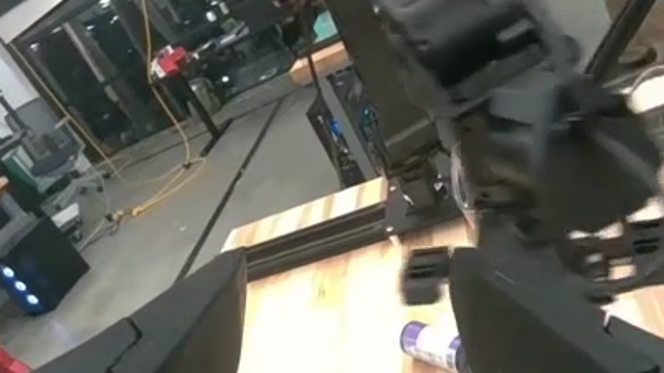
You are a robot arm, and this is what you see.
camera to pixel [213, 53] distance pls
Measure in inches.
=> ~193.5 inches
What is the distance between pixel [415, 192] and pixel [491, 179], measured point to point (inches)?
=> ~16.7 inches
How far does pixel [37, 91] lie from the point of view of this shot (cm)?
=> ~491.8 centimetres
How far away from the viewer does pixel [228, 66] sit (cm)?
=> ~495.2 centimetres
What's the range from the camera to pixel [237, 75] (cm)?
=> ~499.2 centimetres
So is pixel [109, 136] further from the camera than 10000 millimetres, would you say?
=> no
